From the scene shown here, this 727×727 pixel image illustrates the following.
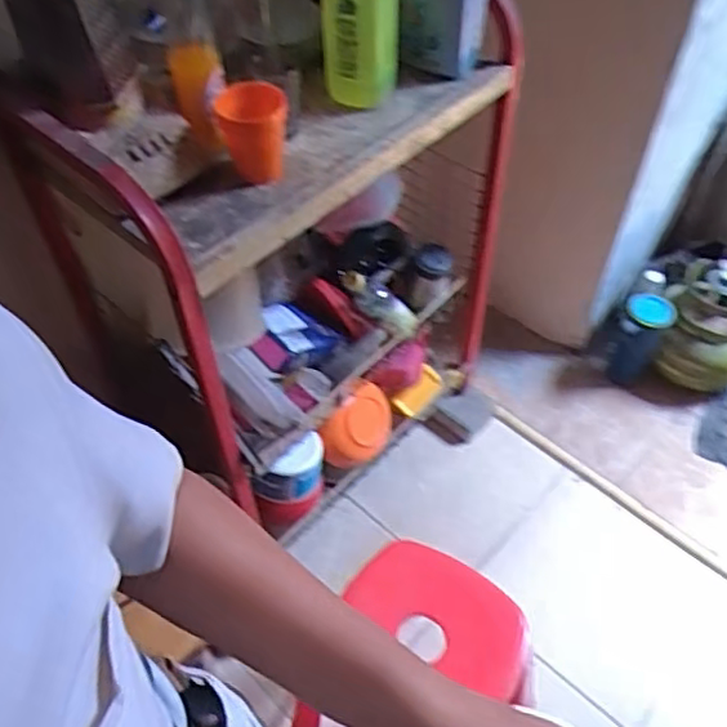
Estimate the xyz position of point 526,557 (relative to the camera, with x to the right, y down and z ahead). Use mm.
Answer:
(363, 432, 1653)

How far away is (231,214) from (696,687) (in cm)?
124.7

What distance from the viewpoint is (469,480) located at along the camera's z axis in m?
1.753

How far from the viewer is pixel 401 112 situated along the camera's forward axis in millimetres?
1131

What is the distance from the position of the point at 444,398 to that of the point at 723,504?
662 millimetres

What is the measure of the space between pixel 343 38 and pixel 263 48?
150mm

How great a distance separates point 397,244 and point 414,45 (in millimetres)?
369

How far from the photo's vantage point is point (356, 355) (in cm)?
138.3

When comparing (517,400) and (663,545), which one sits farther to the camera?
(517,400)

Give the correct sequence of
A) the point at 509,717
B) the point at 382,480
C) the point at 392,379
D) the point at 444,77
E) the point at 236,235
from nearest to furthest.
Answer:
the point at 509,717 < the point at 236,235 < the point at 444,77 < the point at 392,379 < the point at 382,480

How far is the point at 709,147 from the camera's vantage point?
1746 mm

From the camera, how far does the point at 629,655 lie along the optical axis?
148.8cm

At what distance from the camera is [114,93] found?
35.53 inches

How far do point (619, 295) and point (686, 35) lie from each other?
672 millimetres

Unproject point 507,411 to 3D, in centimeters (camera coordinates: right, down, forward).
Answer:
(35.3, 11.9, 182.4)

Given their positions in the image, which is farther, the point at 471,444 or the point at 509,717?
the point at 471,444

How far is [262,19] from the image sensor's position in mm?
1098

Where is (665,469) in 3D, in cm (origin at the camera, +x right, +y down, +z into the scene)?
(69.9, 24.6, 171.6)

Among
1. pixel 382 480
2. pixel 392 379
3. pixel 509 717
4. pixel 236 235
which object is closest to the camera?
pixel 509 717

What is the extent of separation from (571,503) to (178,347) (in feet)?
3.282

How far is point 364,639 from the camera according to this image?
0.434 m

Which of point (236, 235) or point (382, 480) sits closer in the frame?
point (236, 235)

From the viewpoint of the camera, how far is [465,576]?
1.054m
